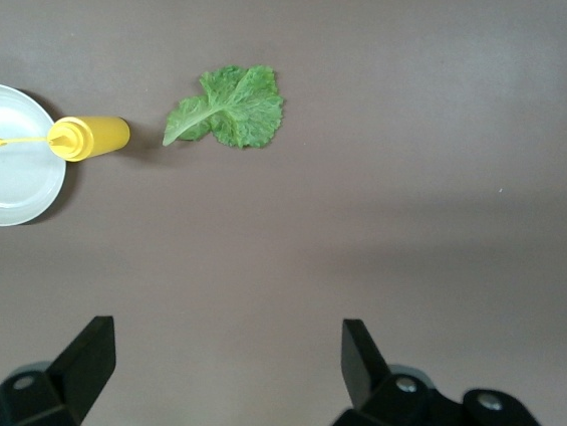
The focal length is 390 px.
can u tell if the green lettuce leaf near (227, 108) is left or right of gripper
left
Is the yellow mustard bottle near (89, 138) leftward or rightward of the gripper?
left
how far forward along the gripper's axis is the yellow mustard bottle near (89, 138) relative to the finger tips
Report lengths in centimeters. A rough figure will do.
27 cm
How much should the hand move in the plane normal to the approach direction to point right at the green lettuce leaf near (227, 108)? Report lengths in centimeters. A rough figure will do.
left by 3 cm, up by 12 cm
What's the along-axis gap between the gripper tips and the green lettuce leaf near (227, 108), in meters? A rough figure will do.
0.37 m
